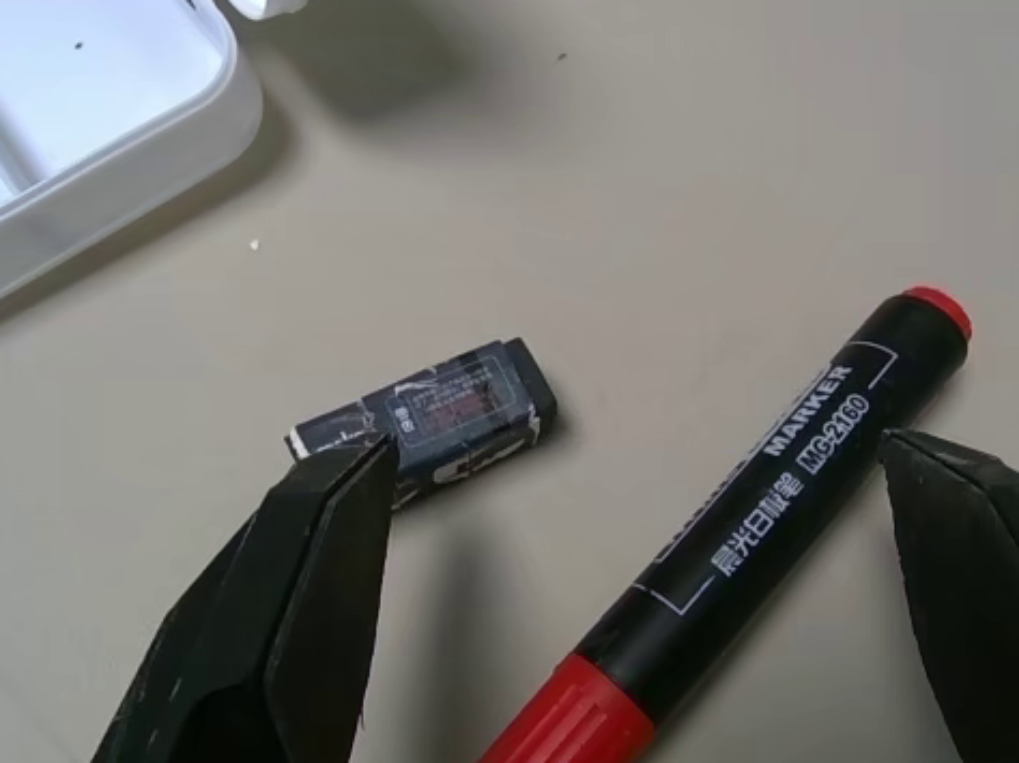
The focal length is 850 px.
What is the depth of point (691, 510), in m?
0.14
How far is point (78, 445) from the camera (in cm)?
14.1
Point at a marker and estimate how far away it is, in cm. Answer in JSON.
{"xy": [654, 645], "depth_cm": 12.4}
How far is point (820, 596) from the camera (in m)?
0.14
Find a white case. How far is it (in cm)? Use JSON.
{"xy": [72, 93], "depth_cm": 16.8}
